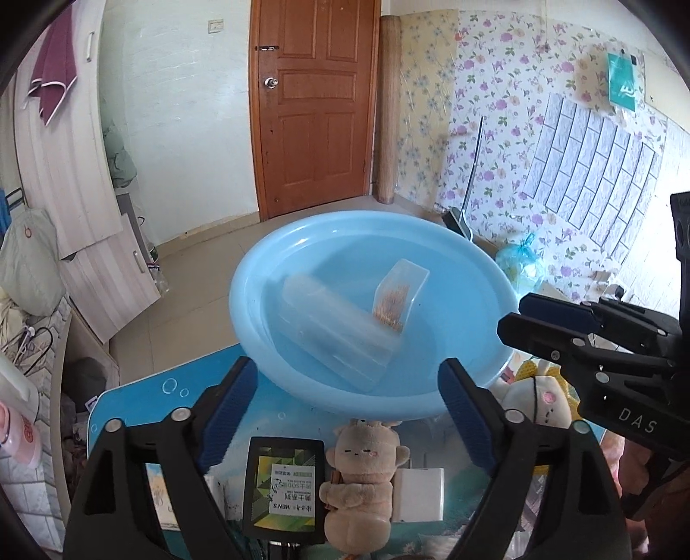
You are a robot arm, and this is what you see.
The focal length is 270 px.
Let me check the distance from the spot at (241, 95) to the spot at (374, 82). Give it in inches. A rough figure will do.
36
depth from camera for the spot at (345, 125)
Give it in inches. A rough figure will do.
61
Find the brown plush and give the pixel.
(360, 474)
i need the depth for the blue basin at (483, 276)
Give it in inches. A rough figure will do.
10
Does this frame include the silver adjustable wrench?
nope
Need depth of the blue mat at (134, 396) from the camera. Give it in inches. A rough figure will do.
8
